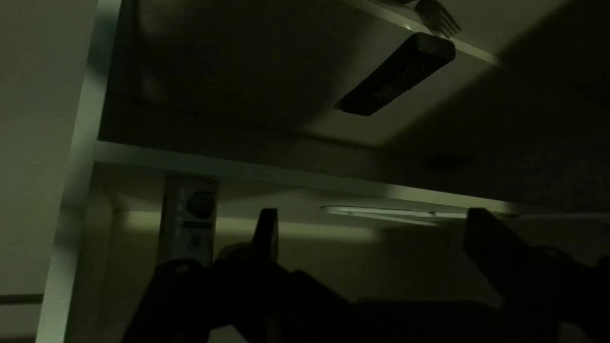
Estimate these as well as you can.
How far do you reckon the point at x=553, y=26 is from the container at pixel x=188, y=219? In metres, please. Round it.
0.40 m
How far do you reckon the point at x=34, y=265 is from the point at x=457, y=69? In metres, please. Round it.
0.65 m
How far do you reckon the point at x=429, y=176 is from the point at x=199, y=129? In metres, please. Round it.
0.56 m
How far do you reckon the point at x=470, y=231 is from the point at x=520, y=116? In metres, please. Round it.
0.52 m
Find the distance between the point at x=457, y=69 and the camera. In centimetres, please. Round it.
44 cm
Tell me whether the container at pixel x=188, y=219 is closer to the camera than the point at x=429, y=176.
Yes
